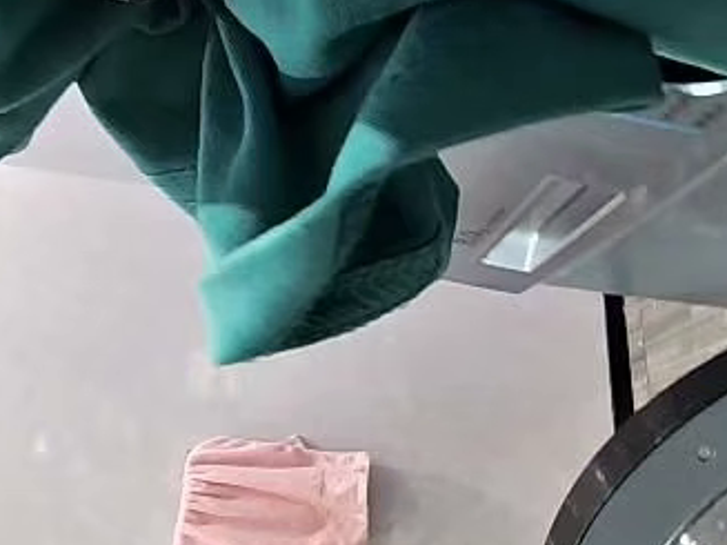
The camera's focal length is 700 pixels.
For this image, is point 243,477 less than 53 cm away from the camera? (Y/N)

N

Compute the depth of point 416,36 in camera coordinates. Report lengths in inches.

Maybe 3.1 in.

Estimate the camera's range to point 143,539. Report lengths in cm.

I'd say 123.0 cm.

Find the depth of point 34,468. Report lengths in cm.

Looks like 122.9 cm.

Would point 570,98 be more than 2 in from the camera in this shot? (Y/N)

Y

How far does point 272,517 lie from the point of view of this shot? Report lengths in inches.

Close to 51.4 in.

